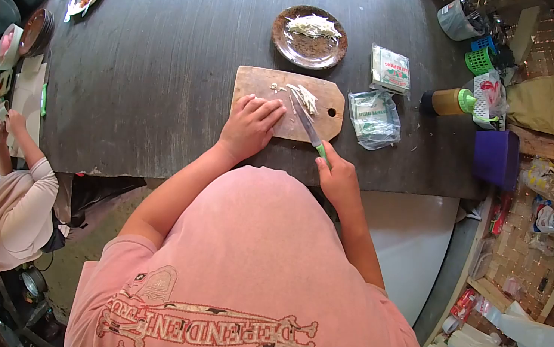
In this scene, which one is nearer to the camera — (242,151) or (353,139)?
(242,151)

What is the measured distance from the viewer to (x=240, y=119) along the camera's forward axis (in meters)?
0.48

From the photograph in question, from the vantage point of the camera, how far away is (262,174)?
431 millimetres

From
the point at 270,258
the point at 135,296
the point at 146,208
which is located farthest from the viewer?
the point at 146,208

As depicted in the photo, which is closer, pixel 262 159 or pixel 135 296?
pixel 135 296

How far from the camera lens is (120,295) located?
176 mm

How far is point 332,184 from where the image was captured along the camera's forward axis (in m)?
0.45

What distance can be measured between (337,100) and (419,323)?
3.845 feet

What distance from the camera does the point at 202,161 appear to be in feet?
1.51

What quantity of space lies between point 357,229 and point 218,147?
0.34 meters

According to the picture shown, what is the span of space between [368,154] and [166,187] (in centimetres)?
50.2

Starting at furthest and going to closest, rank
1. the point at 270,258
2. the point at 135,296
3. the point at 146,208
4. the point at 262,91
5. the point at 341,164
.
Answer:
1. the point at 262,91
2. the point at 341,164
3. the point at 146,208
4. the point at 270,258
5. the point at 135,296

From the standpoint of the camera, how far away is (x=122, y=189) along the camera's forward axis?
0.99m

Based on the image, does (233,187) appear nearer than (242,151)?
Yes

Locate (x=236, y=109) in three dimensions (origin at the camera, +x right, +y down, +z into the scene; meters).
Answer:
(-0.089, -0.144, 0.491)

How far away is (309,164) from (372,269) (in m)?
0.29

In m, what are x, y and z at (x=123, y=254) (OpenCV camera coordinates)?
(-0.231, 0.119, 0.274)

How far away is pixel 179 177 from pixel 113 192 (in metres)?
0.75

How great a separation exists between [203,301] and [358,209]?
1.156ft

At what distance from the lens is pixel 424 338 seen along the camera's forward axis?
77.2 cm

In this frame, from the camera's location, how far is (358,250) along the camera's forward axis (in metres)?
0.43

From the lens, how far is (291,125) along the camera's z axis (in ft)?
1.76

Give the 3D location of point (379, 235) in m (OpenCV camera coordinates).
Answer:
(0.371, 0.214, 0.744)
